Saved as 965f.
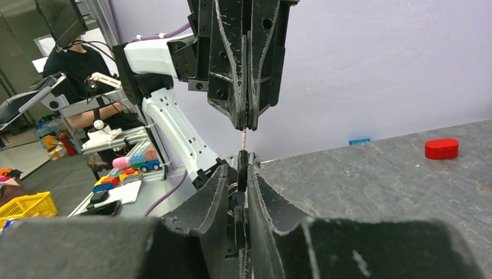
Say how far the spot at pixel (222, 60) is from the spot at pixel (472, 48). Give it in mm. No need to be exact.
788
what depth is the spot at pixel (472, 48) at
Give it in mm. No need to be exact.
688
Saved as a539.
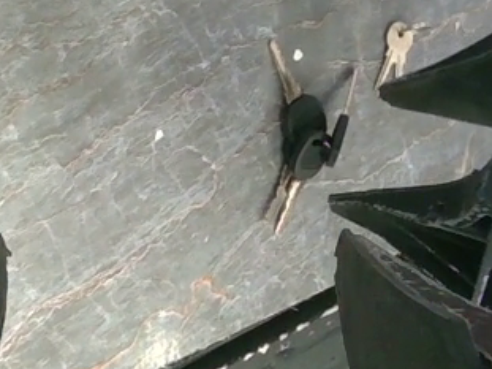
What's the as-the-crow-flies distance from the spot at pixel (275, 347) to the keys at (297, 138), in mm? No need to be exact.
130
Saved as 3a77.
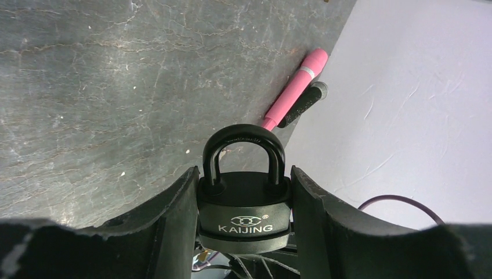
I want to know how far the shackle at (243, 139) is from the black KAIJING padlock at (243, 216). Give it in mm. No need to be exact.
43
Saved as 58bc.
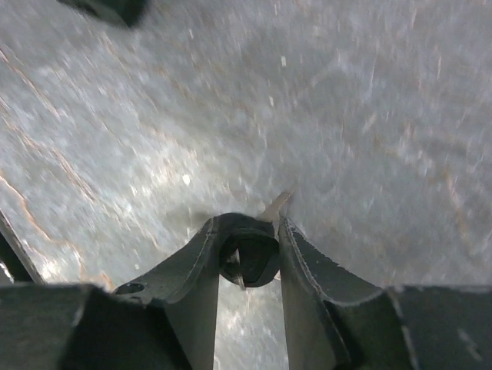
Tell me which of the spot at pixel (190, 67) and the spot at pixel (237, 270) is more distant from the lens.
spot at pixel (190, 67)
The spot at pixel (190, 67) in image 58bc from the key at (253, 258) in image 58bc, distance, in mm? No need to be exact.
136
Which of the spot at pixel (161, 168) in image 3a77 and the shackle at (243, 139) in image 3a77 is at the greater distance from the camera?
spot at pixel (161, 168) in image 3a77
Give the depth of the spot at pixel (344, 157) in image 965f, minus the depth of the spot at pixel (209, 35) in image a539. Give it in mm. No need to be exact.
381
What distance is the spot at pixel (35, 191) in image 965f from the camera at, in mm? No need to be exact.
3177
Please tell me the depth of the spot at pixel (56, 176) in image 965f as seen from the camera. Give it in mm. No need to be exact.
3462
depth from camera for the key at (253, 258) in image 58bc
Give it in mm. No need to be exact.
146
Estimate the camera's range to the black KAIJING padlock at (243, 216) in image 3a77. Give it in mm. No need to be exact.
135
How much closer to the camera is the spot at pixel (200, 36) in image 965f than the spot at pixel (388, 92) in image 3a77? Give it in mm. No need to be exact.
488
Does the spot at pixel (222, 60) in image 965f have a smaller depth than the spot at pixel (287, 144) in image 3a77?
Yes.
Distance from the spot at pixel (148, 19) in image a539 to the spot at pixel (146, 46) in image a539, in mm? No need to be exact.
12
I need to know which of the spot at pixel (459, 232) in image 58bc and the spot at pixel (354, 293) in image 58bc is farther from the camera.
spot at pixel (459, 232) in image 58bc
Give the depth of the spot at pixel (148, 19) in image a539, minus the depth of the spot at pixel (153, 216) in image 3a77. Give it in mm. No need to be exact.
222
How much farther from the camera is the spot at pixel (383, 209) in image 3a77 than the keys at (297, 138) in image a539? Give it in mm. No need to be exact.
336
